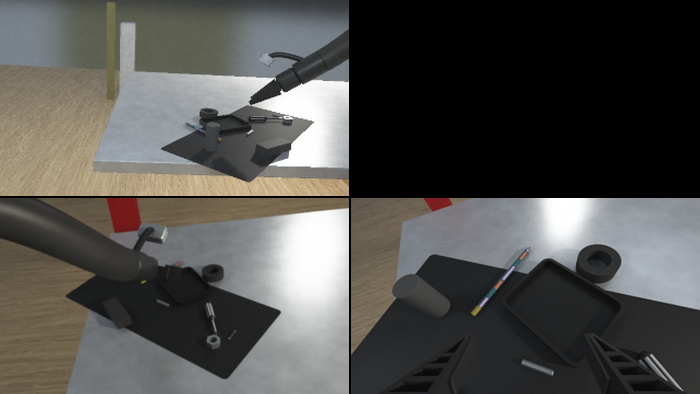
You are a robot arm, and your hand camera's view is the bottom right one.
I need to know which is nearer the camera, the spot at pixel (379, 225) or the spot at pixel (678, 272). Reply in plain English. Answer: Going with the spot at pixel (678, 272).
Which one is farther, camera-wise: the cylinder at (421, 296) or the pen at (500, 282)? Reply in plain English. Answer: The more distant is the pen.
Tell me the distance from the viewpoint to the spot at pixel (466, 280). [mm] Reply in plain English. Answer: Close to 249 mm.
Camera-to-spot at pixel (627, 341) range (mm)? Reply in plain English. Answer: I'd say 176 mm.
Need depth of the spot at pixel (480, 297) from the camera. [mm] Reply in plain English. Answer: Approximately 230 mm.
In the actual world, the cylinder at (421, 296) is how far from the spot at pixel (627, 341) (mm)? Reply in plain English. Answer: roughly 243 mm
Compute the depth of the spot at pixel (553, 306) in camera coordinates. [mm] Reply in plain English. Answer: Approximately 204 mm.
